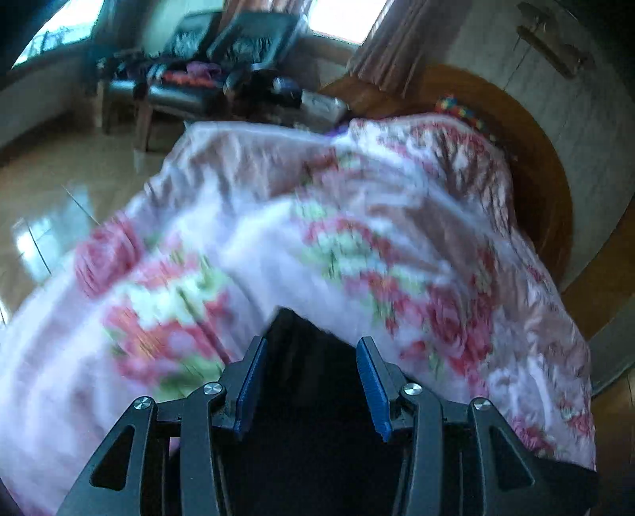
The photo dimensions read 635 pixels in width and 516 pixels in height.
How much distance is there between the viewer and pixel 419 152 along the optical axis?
700mm

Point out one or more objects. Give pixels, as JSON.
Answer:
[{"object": "tiled floor", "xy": [51, 190]}, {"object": "black pants", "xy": [309, 397]}]

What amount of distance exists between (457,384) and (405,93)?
58.37 inches

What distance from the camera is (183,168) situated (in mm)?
255

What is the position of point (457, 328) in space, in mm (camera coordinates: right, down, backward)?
(148, 53, -215)

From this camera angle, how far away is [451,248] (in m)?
0.289

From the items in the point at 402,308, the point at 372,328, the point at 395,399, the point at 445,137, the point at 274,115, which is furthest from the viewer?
the point at 274,115

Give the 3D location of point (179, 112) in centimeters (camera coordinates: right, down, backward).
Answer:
(-69.9, -87.0, -92.3)

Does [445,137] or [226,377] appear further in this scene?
[445,137]

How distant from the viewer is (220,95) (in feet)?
2.846

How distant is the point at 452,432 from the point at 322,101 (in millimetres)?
1555

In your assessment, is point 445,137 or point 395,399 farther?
point 445,137

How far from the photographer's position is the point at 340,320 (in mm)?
152

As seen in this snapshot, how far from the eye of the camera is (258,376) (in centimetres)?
8.8

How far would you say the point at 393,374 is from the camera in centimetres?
8.5

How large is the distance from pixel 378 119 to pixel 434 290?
1404 mm

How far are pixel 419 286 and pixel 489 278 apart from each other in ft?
0.731

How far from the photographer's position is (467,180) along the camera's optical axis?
2.565ft
